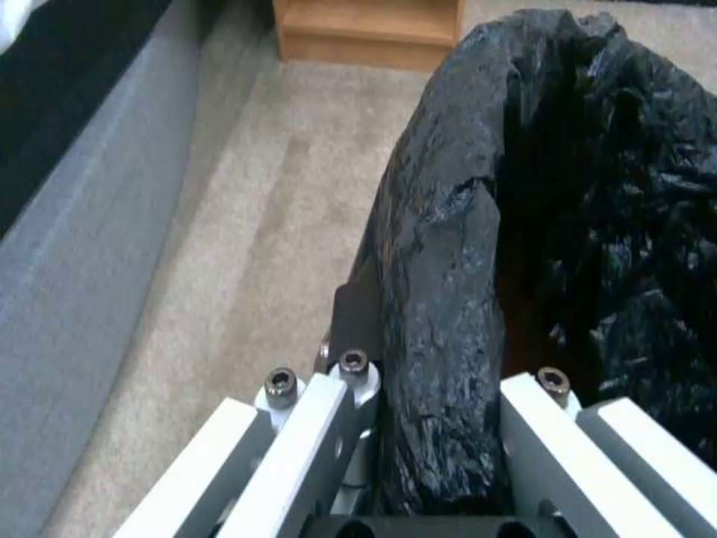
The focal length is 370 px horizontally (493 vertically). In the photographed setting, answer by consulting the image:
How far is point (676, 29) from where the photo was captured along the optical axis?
864 mm

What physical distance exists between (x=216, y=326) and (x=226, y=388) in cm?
7.6

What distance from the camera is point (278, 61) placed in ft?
2.750

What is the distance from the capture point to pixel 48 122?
1.295ft

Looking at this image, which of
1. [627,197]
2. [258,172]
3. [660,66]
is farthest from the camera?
[258,172]

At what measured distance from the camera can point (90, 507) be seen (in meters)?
0.422

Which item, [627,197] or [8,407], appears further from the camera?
[8,407]

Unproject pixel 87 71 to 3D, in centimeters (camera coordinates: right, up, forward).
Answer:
(-32.9, 18.0, 43.6)

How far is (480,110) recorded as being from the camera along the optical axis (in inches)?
4.75

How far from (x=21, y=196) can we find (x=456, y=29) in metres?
0.732

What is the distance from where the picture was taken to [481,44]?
0.135 m

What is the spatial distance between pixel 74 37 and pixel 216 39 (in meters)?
0.528

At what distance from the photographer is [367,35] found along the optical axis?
2.557ft

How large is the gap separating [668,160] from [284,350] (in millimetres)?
439

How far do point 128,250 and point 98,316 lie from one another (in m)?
0.082

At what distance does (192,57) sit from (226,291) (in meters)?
0.443

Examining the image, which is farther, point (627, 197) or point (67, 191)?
point (67, 191)

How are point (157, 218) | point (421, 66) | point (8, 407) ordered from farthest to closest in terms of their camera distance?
point (421, 66), point (157, 218), point (8, 407)

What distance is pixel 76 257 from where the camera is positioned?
1.374ft

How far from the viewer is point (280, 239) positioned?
0.599m

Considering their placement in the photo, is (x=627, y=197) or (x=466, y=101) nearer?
(x=466, y=101)

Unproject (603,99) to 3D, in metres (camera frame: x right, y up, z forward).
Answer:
(0.106, 0.056, 0.159)

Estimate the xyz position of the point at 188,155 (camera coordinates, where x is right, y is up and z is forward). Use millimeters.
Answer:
(-327, 164, 691)
